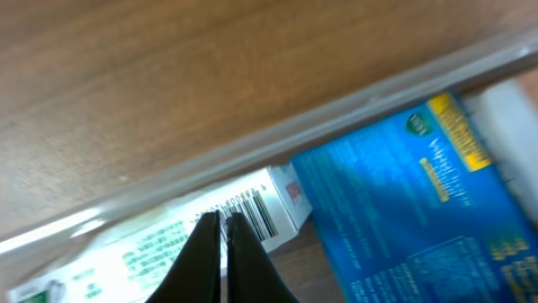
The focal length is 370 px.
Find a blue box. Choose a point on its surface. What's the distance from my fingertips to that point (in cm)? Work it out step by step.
Where the fingertips would meet: at (224, 230), depth ≈ 9.5 cm
Blue box: at (430, 239), depth ≈ 14.5 cm
Forward = object depth - fingertip depth = 14.5 - 9.5 = 5.0 cm
Right of the fingertips ≈ 8.2 cm
Down from the fingertips ≈ 2.2 cm
Total distance = √(forward² + right² + down²) = √(5.0² + 8.2² + 2.2²) = 9.9 cm
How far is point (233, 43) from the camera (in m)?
0.21
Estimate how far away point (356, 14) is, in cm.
20.8
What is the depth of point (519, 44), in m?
0.20
